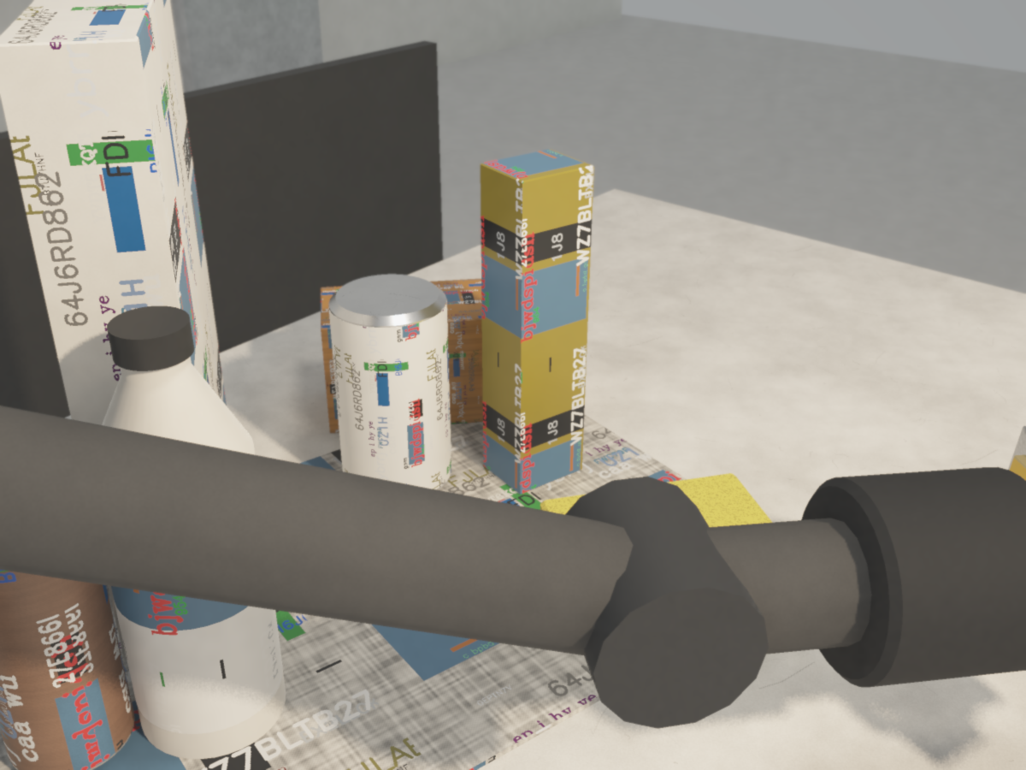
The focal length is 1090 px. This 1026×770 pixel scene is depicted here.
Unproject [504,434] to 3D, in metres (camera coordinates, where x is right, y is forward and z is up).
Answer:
(-0.005, 0.649, -0.029)

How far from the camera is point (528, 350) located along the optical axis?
24.08 inches

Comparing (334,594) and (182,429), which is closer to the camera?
(334,594)

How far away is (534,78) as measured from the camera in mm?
4293

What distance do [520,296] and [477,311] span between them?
112 millimetres

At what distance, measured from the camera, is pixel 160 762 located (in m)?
0.47

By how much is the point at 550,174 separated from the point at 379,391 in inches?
5.94

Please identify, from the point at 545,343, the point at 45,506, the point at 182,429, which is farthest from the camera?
the point at 545,343

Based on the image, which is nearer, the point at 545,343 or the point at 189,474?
the point at 189,474

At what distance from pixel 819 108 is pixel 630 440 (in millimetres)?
3495

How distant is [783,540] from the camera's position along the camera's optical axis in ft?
1.23

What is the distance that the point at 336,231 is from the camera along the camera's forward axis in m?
1.25

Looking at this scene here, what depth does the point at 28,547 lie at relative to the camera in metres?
0.30

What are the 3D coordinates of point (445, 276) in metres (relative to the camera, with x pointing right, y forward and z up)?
(-0.059, 0.956, 0.095)

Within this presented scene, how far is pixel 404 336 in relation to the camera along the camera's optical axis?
592mm

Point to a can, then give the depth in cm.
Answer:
(392,379), 60.2 cm

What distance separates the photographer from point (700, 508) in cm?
58.4

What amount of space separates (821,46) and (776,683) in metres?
4.79
